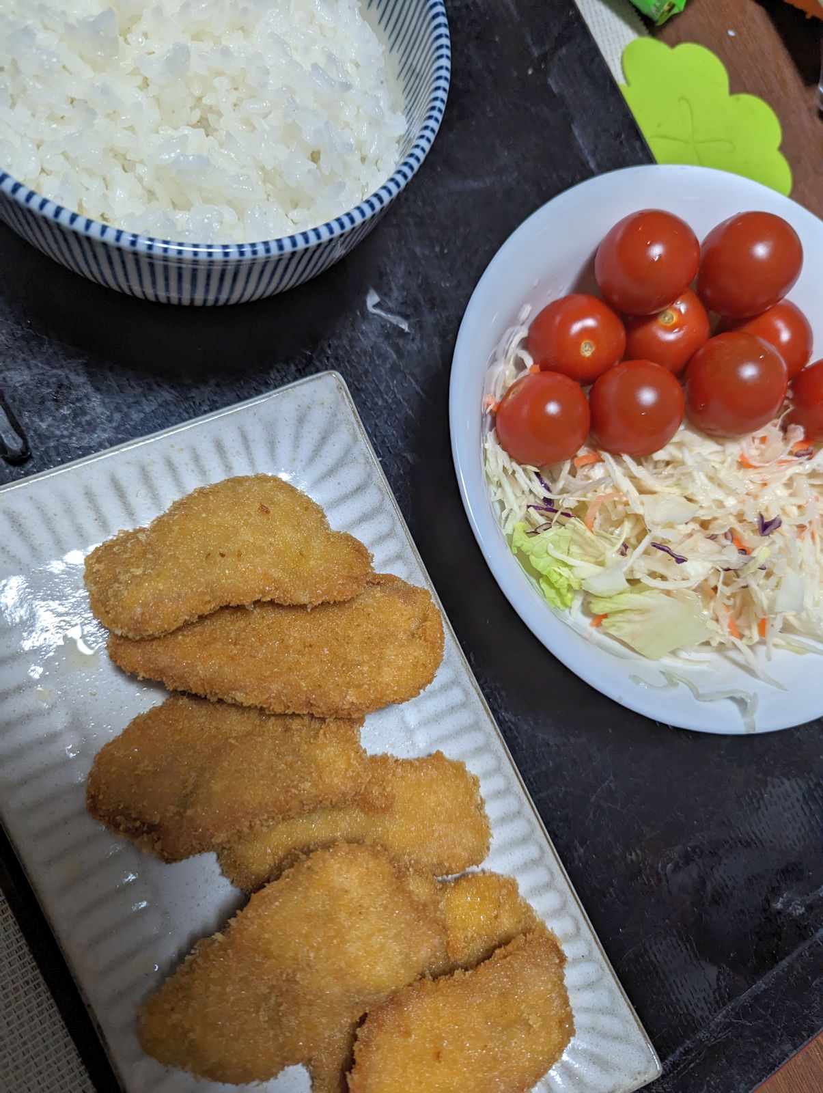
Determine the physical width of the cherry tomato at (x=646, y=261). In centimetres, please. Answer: 2.7
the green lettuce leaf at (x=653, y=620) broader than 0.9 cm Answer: yes
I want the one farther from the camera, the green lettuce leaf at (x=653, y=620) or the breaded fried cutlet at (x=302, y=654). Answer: green lettuce leaf
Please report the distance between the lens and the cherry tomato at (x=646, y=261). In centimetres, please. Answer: 30.5
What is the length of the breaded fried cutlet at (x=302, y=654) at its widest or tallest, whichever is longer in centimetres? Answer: 8.3
